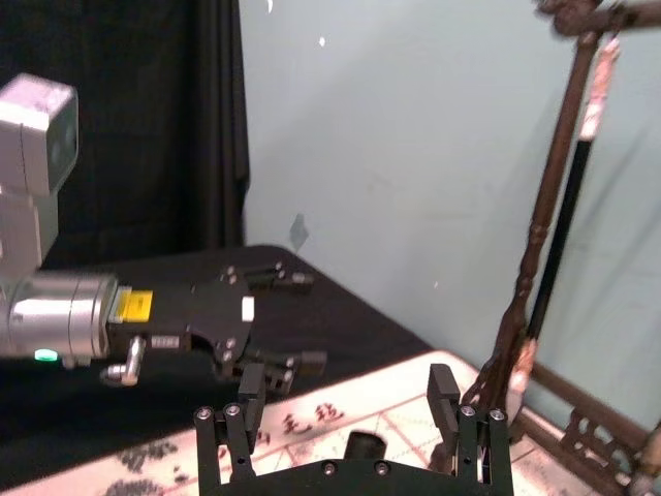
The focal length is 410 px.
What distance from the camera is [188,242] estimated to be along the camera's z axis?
40.07 inches

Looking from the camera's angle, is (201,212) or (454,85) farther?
(201,212)

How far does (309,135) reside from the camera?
72.2cm

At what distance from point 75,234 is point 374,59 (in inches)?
28.02

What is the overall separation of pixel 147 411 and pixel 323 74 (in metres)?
0.55

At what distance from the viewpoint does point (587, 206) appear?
36.2 centimetres

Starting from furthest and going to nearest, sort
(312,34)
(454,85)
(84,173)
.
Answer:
1. (84,173)
2. (312,34)
3. (454,85)

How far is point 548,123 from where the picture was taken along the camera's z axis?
384 millimetres

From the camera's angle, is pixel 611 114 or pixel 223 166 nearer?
pixel 611 114

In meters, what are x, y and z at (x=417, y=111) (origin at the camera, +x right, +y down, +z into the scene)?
(0.108, -0.174, 0.511)

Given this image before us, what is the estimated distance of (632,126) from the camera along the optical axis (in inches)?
12.98

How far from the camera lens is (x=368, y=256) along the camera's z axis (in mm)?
630

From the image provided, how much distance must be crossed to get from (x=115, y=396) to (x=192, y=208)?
2.198ft

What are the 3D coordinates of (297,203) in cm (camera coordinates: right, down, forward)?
(-6.6, -8.9, 78.7)

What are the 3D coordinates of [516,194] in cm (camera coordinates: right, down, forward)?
(18.9, -5.5, 41.2)

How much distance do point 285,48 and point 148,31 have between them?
1.051 feet

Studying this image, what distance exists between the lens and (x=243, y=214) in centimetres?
100.2

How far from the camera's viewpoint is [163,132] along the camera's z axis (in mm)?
912

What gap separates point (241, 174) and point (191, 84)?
224 mm

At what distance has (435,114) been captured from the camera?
0.49 metres

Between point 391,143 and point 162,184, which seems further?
point 162,184

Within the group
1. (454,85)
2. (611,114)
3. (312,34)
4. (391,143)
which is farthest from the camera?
(312,34)

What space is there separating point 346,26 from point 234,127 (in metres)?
0.39
